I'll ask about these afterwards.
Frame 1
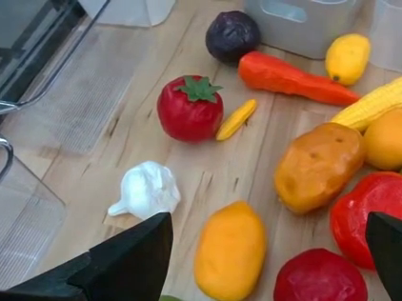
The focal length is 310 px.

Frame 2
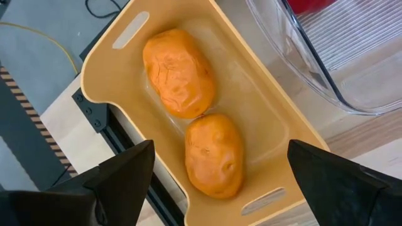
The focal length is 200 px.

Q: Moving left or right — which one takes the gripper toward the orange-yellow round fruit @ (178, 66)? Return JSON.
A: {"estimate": "left"}
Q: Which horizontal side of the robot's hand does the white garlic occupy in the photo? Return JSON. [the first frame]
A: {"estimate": "left"}
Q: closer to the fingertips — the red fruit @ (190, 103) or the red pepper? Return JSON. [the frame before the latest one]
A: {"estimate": "red pepper"}
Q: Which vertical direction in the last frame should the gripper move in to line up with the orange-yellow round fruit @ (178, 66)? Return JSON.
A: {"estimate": "up"}
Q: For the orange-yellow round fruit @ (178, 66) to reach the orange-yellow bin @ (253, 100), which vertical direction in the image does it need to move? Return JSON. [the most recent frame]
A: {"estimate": "down"}
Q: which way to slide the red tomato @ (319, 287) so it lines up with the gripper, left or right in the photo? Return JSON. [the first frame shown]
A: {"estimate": "left"}
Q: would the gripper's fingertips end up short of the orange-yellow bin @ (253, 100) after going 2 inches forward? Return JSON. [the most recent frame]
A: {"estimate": true}
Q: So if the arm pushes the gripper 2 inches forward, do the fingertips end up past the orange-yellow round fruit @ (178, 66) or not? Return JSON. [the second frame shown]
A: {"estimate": false}
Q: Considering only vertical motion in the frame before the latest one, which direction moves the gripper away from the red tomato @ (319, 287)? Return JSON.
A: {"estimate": "up"}
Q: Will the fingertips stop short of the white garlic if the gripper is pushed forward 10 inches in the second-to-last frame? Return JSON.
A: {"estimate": false}
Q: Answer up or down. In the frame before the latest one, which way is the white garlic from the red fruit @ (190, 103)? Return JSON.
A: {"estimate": "down"}
